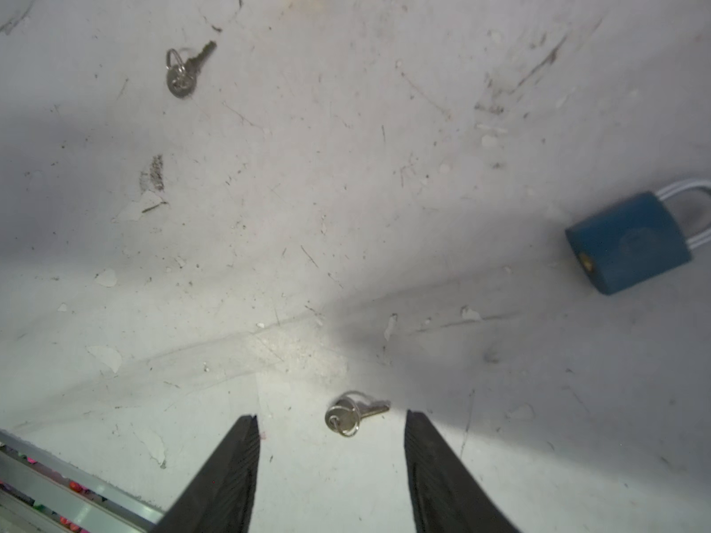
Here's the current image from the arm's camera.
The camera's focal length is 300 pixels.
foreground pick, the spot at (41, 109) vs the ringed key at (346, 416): the ringed key at (346, 416)
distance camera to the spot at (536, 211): 12.0 cm
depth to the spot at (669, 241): 10.4 cm
